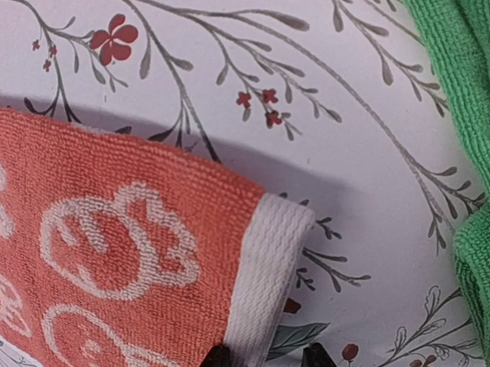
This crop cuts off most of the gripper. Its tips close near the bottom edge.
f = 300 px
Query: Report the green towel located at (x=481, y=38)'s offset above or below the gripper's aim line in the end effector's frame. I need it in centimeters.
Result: 10cm up
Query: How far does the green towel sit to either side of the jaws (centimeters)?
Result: 5cm to the right
